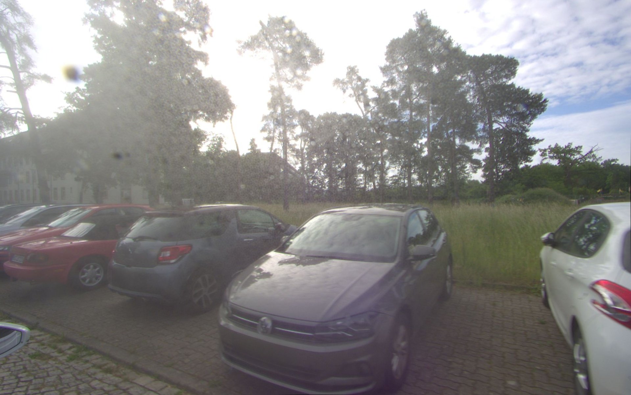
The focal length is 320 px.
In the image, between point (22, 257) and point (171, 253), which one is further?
point (22, 257)

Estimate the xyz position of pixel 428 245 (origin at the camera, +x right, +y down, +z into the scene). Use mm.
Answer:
(1328, 471, 3810)

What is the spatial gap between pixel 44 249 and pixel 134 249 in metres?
2.19

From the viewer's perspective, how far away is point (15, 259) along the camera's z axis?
5.51 meters

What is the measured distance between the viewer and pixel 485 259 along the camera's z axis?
19.4 feet

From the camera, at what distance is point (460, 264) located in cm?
611

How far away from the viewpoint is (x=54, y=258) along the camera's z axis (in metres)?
5.31

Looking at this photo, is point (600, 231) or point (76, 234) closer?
point (600, 231)

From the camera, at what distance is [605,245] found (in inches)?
96.2

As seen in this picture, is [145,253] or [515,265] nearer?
[145,253]

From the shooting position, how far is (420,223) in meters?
4.03

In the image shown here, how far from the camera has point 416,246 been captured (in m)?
3.18

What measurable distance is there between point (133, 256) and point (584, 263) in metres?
4.97

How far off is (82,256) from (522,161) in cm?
4565

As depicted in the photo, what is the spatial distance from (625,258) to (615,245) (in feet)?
0.58

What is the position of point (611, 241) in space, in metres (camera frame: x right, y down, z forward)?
(2.13, 0.26, 2.33)

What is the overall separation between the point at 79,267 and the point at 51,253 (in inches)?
18.0

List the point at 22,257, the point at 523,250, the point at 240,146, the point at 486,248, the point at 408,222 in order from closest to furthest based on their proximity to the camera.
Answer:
the point at 408,222, the point at 22,257, the point at 523,250, the point at 486,248, the point at 240,146

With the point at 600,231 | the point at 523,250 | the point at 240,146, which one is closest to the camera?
the point at 600,231

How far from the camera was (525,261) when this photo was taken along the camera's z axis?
20.0 ft

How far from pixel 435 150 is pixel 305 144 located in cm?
2114

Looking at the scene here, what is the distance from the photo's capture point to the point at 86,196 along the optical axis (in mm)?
57827

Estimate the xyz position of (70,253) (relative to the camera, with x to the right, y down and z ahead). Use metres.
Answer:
(-4.15, 0.81, 5.46)
